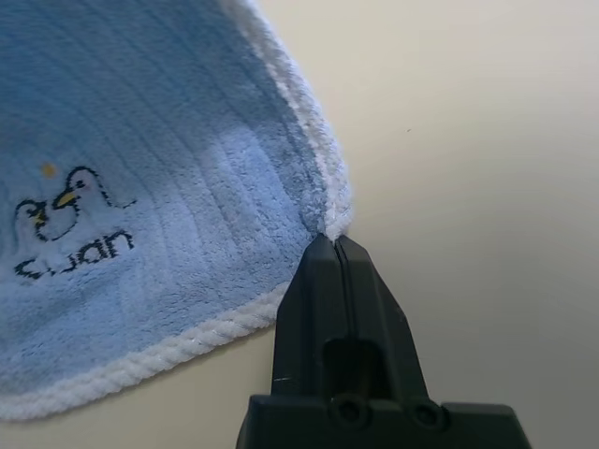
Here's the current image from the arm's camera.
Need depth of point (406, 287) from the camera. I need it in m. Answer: The camera sees point (406, 287) at a depth of 0.141 m.
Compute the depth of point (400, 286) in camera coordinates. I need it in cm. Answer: The camera sees point (400, 286) at a depth of 14.1 cm.
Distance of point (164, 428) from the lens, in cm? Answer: Point (164, 428) appears at a camera distance of 13.5 cm.
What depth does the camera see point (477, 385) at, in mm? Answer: The depth of point (477, 385) is 129 mm.
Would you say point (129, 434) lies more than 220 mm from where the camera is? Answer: no
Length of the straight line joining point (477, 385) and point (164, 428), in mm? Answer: In the real scene, point (477, 385) and point (164, 428) are separated by 114 mm, point to point.
